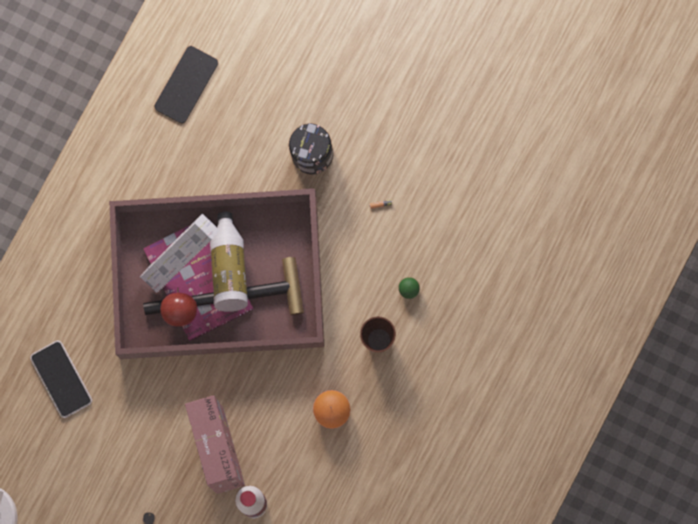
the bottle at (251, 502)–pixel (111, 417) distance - 0.37 m
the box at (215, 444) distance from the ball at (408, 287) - 0.51 m
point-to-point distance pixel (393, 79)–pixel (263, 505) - 0.89 m
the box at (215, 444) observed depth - 4.84 m
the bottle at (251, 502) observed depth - 4.88 m
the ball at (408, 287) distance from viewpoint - 5.05 m
